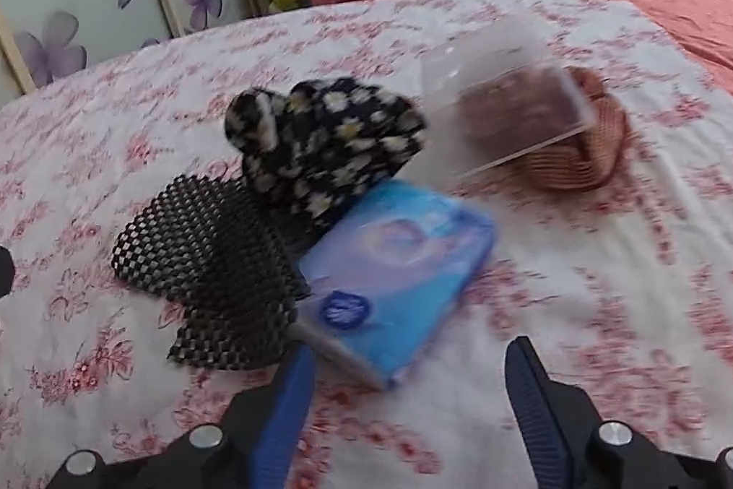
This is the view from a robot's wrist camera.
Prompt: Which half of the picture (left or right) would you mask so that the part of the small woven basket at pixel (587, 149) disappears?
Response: right

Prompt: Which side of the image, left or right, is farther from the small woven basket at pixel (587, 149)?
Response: left

